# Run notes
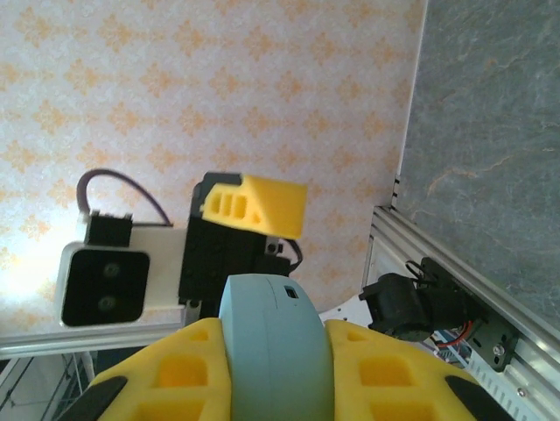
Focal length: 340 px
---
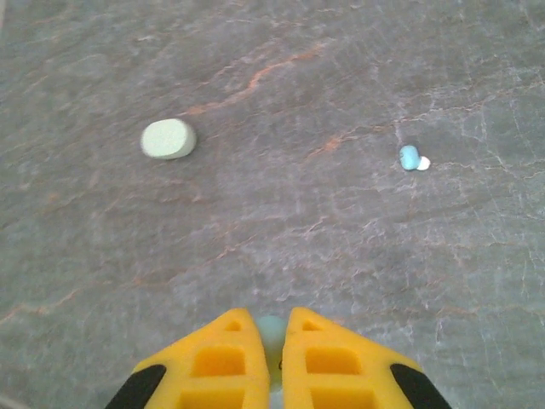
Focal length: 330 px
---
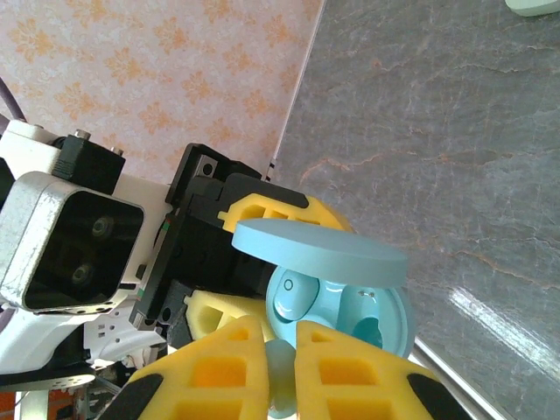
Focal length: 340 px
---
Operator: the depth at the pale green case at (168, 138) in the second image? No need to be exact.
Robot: 14 inches
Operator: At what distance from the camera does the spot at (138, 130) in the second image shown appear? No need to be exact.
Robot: 16 inches
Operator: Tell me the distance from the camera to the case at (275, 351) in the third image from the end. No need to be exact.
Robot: 3 inches
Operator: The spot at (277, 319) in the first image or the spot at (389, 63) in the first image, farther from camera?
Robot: the spot at (389, 63) in the first image
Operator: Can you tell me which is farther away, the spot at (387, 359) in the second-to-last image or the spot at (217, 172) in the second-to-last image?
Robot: the spot at (217, 172) in the second-to-last image
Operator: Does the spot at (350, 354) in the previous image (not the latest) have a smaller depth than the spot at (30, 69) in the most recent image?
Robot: yes
